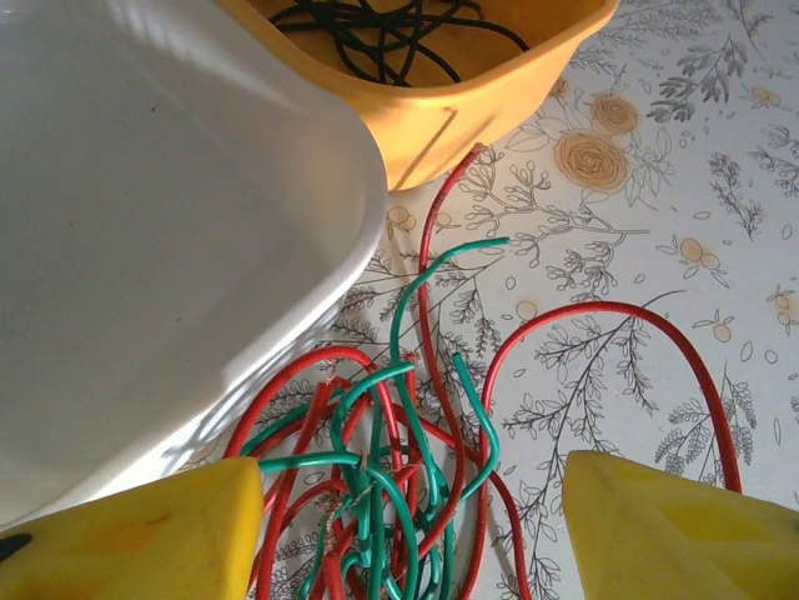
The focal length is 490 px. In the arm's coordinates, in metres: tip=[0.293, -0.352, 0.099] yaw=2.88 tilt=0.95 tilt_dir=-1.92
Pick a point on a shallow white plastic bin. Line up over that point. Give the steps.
Shallow white plastic bin: pixel (192, 196)
Where the gripper would land: (388, 508)
Gap right in the picture: about -0.083 m
Gap up in the picture: about 0.120 m
Picture right, in the arm's axes = (cos(yaw), sin(yaw)) = (cos(2.88), sin(2.88)) = (-0.966, 0.259)
Picture up, in the arm's axes = (-sin(yaw), cos(yaw)) = (-0.259, -0.966)
Move = gap right * picture right + gap up * picture up = -0.083 * (-0.966, 0.259) + 0.120 * (-0.259, -0.966) = (0.049, -0.137) m
Target = tip + move = (0.293, -0.352) + (0.049, -0.137) = (0.342, -0.489) m
Distance to move = sqrt(0.049^2 + (-0.137)^2) = 0.145 m
Lined up before moving (within 0.02 m)? 0.145 >= 0.02, so no
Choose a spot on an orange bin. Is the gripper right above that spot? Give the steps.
Orange bin: pixel (426, 124)
Where the gripper would land: (388, 508)
Gap right in the picture: about 0.009 m
Gap up in the picture: about 0.118 m
Picture right, in the arm's axes = (cos(yaw), sin(yaw)) = (cos(2.88), sin(2.88)) = (-0.966, 0.259)
Picture up, in the arm's axes = (-sin(yaw), cos(yaw)) = (-0.259, -0.966)
Move = gap right * picture right + gap up * picture up = 0.009 * (-0.966, 0.259) + 0.118 * (-0.259, -0.966) = (-0.039, -0.112) m
Target = tip + move = (0.293, -0.352) + (-0.039, -0.112) = (0.254, -0.464) m
Distance to move = sqrt((-0.039)^2 + (-0.112)^2) = 0.119 m
Lined up (within 0.02 m)? 0.119 >= 0.02, so no
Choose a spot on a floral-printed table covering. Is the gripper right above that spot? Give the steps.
Floral-printed table covering: pixel (647, 186)
Where the gripper would land: (388, 508)
Gap right in the picture: about 0.130 m
Gap up in the picture: about 0.151 m
Picture right, in the arm's axes = (cos(yaw), sin(yaw)) = (cos(2.88), sin(2.88)) = (-0.966, 0.259)
Picture up, in the arm's axes = (-sin(yaw), cos(yaw)) = (-0.259, -0.966)
Move = gap right * picture right + gap up * picture up = 0.130 * (-0.966, 0.259) + 0.151 * (-0.259, -0.966) = (-0.165, -0.112) m
Target = tip + move = (0.293, -0.352) + (-0.165, -0.112) = (0.128, -0.464) m
Distance to move = sqrt((-0.165)^2 + (-0.112)^2) = 0.199 m
Lined up (within 0.02 m)? 0.199 >= 0.02, so no
